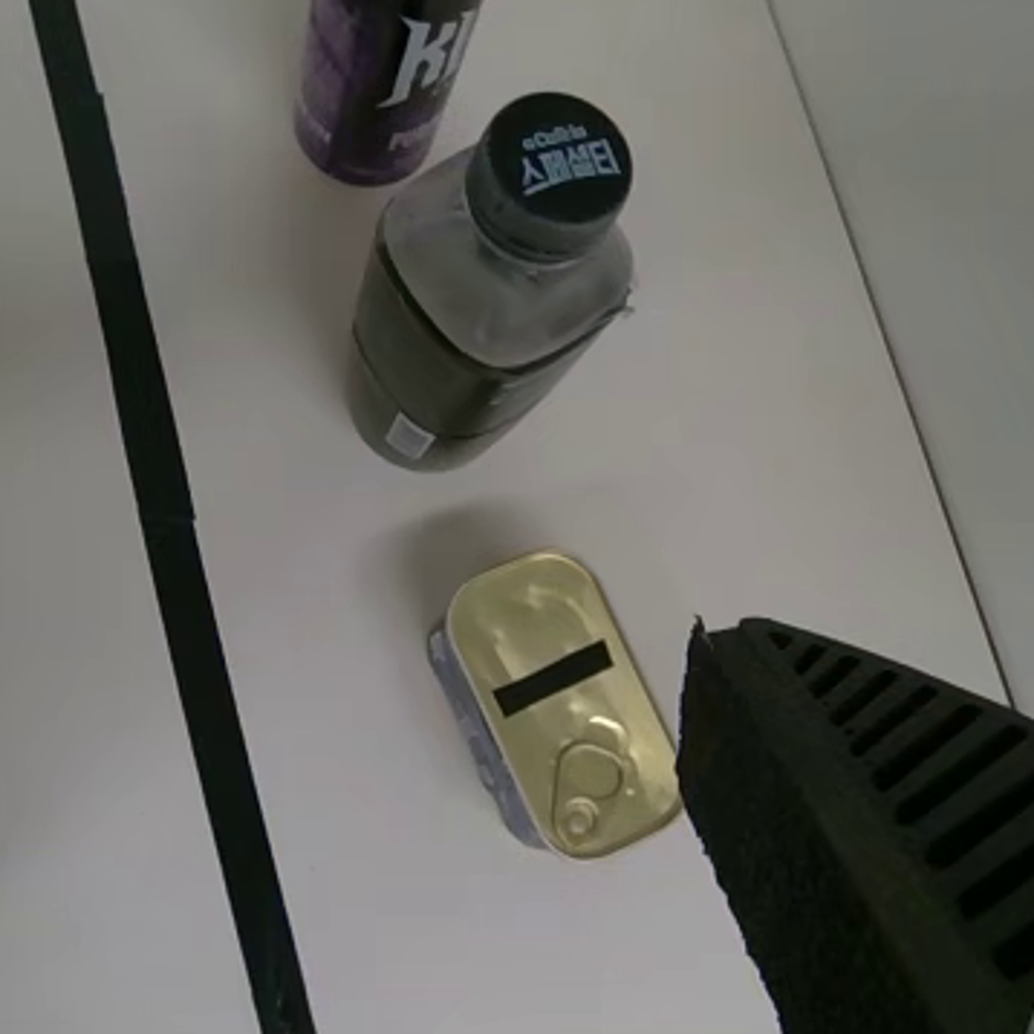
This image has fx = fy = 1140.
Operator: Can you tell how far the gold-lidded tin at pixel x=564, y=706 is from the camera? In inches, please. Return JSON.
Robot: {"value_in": 14.9}
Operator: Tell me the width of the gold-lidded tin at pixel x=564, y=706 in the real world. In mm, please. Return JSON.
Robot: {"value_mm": 62}
